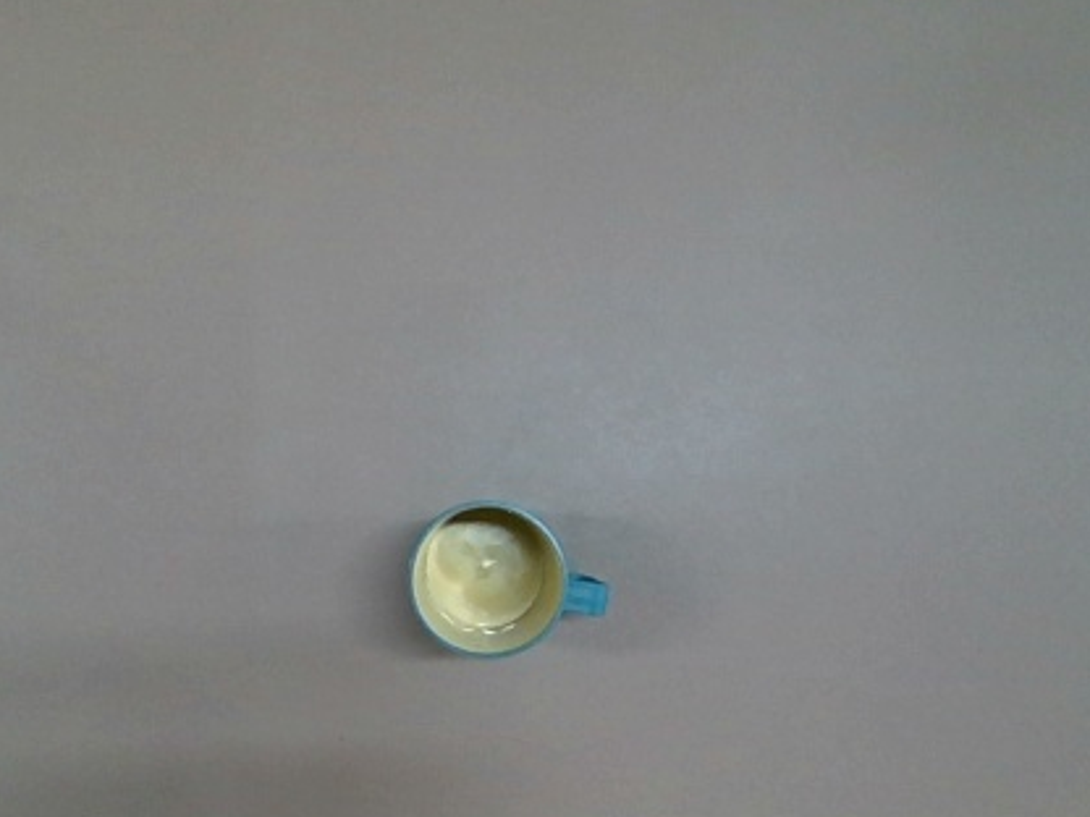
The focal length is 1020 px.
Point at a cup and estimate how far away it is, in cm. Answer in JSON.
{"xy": [493, 580], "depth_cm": 61.8}
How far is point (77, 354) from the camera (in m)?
0.61
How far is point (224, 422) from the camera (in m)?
0.61
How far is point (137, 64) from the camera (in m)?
0.60
